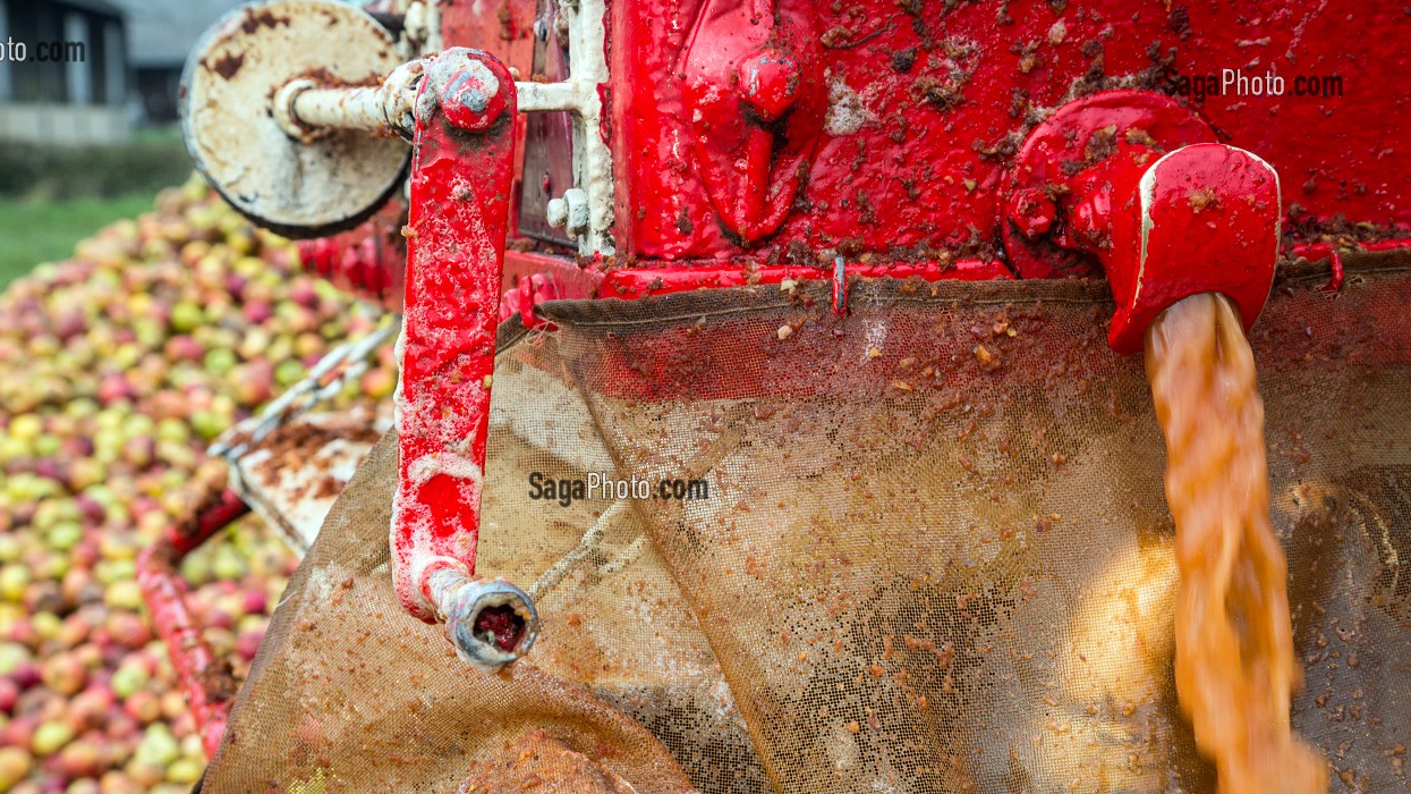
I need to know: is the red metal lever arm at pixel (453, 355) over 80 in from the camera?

No

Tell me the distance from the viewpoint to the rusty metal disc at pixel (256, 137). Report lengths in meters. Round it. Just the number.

1.22

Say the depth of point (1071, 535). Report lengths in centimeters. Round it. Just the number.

95

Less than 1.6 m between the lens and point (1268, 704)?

Yes

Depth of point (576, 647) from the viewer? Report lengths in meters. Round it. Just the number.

0.97

